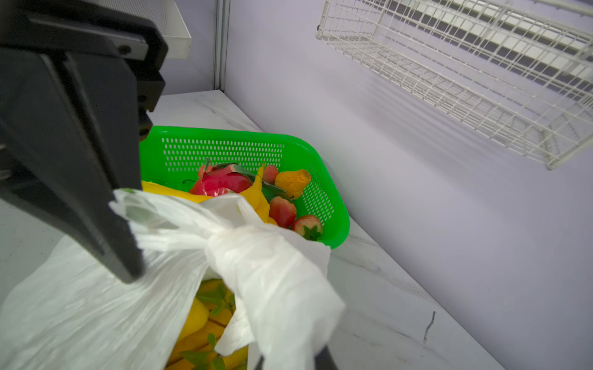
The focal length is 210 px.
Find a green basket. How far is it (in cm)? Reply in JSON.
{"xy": [176, 149], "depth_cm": 40.2}
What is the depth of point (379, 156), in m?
0.431
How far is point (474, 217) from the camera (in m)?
0.350
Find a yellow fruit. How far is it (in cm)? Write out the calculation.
Position in the image: (291, 181)
Endpoints: (285, 190), (303, 169)
Size in the image = √((303 − 285)² + (190 − 169)²) = 28 px
Real size ≈ 5.6 cm
Distance = focal length × real size / size in the image = 210 × 5.6 / 28 = 42.0 cm
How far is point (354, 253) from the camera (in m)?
0.437
